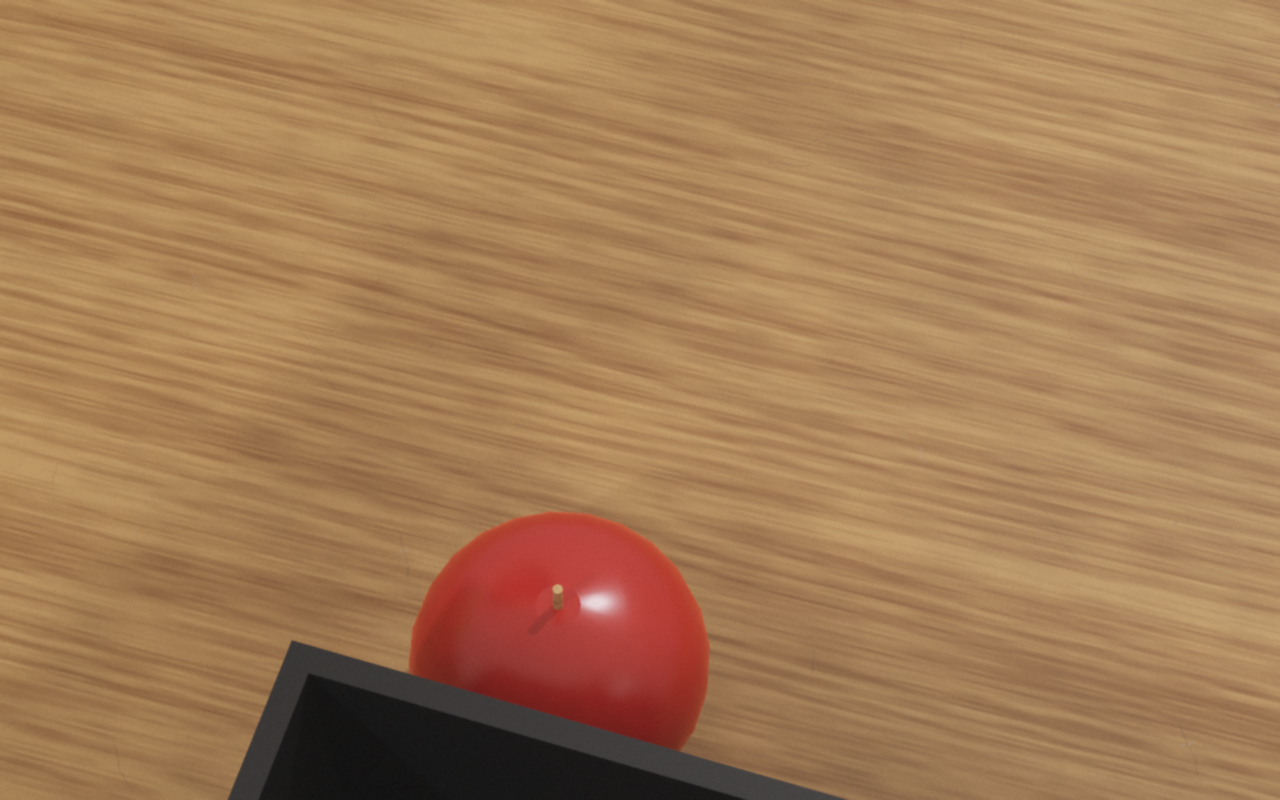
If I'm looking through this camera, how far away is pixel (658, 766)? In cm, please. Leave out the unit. 50.6
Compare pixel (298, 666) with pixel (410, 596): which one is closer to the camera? pixel (298, 666)
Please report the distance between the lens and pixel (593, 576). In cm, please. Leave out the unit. 58.0
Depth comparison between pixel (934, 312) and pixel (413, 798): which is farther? pixel (934, 312)
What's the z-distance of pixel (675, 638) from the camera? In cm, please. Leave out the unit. 58.3
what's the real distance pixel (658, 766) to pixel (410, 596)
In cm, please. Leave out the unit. 16.8
